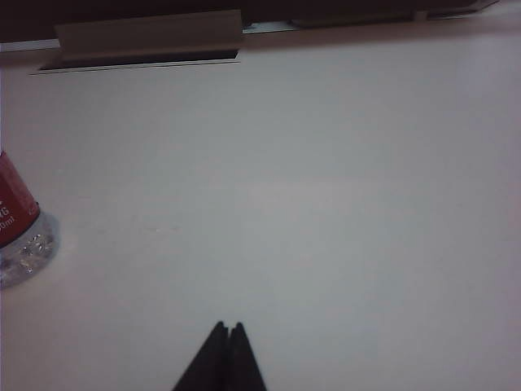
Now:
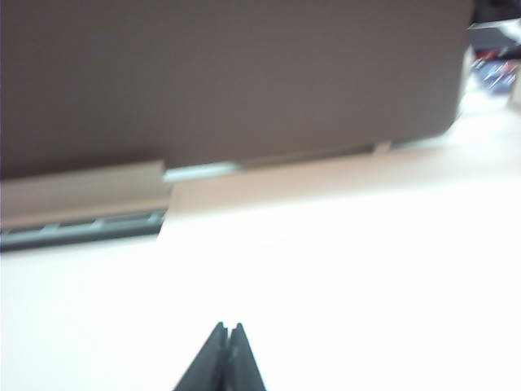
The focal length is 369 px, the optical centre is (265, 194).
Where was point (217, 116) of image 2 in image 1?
out of view
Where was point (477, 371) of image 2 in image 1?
[449, 102]
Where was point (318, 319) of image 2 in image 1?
[347, 86]
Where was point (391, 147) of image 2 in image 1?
[430, 16]
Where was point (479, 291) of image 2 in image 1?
[467, 77]
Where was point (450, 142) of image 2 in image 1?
[480, 15]
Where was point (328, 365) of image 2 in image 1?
[349, 100]
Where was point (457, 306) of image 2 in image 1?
[448, 82]
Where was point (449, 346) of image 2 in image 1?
[435, 95]
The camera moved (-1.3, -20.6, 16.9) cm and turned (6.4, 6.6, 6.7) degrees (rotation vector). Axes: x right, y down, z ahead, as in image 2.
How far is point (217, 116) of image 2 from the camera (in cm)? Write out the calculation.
Same point in image 1: out of view, so can't triangulate
Estimated depth ~ 50.8 cm
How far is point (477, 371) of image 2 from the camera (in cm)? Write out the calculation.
Same point in image 1: (449, 102)
Lens distortion: small
Corrected for the turn = (449, 102) rotated by (-6.4, -6.6, -6.7) degrees = (386, 131)
Shift in y = 131 - 371 = -240 px
Pixels from centre = 131 - 194 = -63 px
Depth = (focal length * move down - pixels from centre * move ahead) / shift = (369 * (-20.6) - (-63) * 16.9) / (-240) = (-7601.4 - (-1064.7)) / (-240) = -6536.7 / (-240) = 27.2 cm
